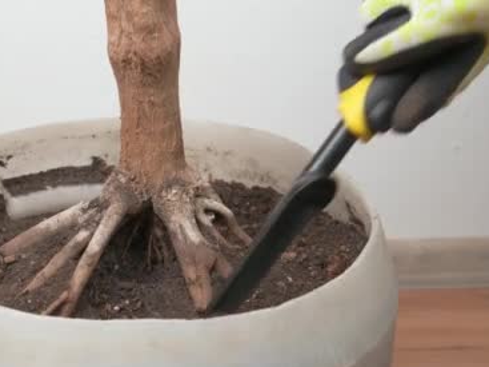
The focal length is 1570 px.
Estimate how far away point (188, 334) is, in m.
1.199
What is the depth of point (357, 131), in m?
1.193
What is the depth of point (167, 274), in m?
1.428
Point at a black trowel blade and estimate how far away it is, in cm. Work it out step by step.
Pixel: (275, 239)
Edges: (217, 310), (325, 176)
Size in pixels = sqrt((325 - 217)^2 + (310 - 176)^2) = 172 px
Actual size: about 13.6 cm
Depth = focal length * actual size / size in pixels = 1570 * 13.6 / 172 = 124.1 cm
